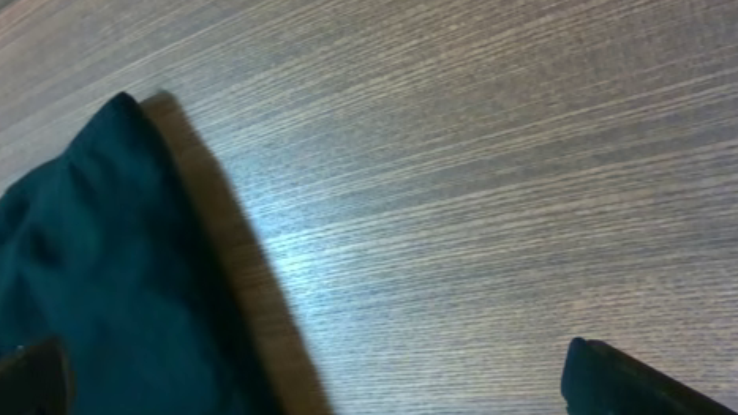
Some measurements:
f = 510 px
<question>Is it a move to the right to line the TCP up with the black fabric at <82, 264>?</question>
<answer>No.</answer>
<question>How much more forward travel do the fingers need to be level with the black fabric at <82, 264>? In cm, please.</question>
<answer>19.5 cm.</answer>
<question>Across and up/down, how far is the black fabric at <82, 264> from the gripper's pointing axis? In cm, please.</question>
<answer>Left by 15.5 cm; down by 11.4 cm.</answer>
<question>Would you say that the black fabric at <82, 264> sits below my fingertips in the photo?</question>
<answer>No.</answer>
